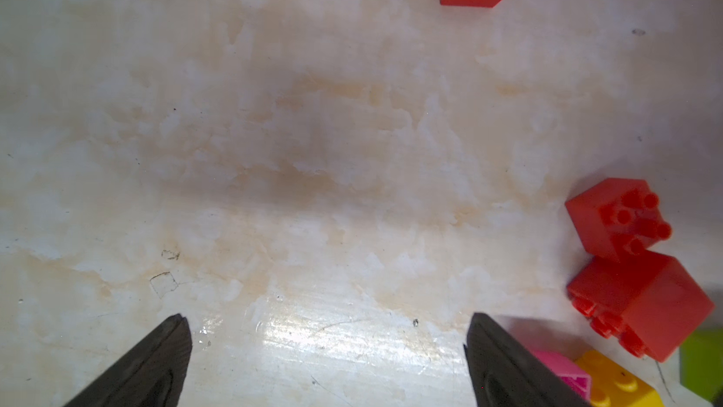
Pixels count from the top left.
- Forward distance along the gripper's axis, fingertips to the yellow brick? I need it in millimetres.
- 20 millimeters
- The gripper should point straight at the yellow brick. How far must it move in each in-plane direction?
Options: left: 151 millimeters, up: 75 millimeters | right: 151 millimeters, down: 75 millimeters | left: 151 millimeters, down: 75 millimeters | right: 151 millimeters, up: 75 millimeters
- right: 151 millimeters, down: 75 millimeters
